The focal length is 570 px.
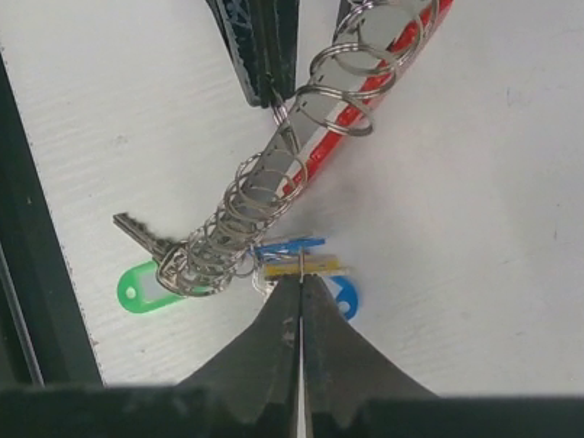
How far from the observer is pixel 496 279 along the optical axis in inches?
10.23

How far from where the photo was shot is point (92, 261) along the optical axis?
27.1 cm

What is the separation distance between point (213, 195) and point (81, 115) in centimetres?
7.6

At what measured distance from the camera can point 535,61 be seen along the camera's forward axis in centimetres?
26.5

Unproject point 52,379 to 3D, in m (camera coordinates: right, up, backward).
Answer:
(-0.115, -0.077, -0.273)

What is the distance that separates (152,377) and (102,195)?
0.090m

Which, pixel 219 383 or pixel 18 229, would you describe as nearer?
pixel 219 383

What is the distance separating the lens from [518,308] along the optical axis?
0.258 m

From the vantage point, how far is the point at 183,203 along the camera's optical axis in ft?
0.886

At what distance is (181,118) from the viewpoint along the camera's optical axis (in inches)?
10.73

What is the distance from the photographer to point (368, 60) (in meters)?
0.148

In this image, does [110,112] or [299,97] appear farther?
[110,112]

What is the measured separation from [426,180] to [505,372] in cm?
9.6

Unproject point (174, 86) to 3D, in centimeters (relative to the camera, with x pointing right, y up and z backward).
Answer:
(-5.6, 6.4, -27.4)

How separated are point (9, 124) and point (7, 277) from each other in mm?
75

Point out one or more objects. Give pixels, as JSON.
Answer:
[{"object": "red band", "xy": [444, 0]}]

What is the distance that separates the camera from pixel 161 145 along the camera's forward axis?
272 mm

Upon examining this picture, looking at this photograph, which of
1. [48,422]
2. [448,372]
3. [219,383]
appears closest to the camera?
[48,422]
